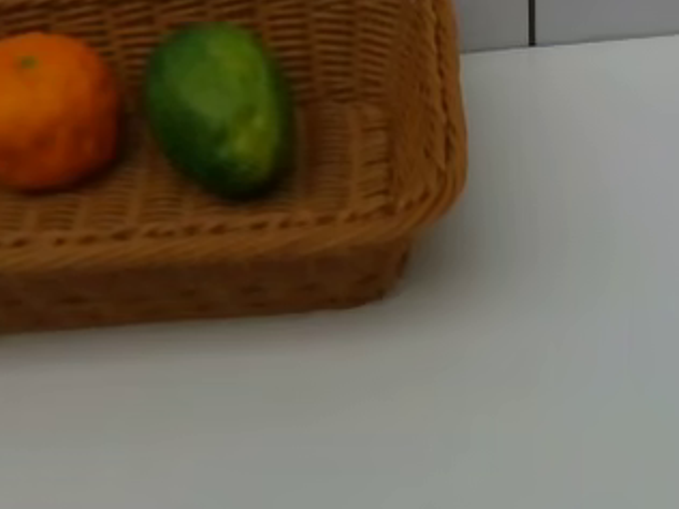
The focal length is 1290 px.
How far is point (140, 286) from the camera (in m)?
0.51
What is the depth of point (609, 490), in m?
0.46
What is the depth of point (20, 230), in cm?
59.0
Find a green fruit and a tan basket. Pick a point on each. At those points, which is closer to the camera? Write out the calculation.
Green fruit: at (220, 104), depth: about 55.6 cm
Tan basket: at (99, 284), depth: about 50.2 cm
Comparison: 50.2 < 55.6
Answer: tan basket
